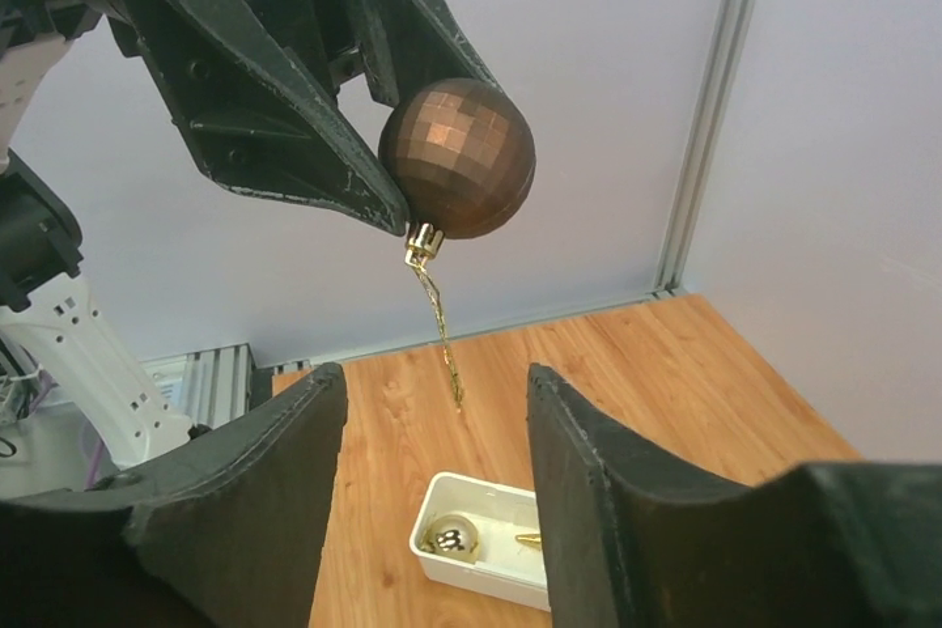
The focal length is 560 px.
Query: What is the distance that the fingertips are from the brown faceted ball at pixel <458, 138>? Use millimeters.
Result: 65 mm
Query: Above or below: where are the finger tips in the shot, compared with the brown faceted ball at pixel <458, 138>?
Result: below
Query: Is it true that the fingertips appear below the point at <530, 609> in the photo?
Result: no
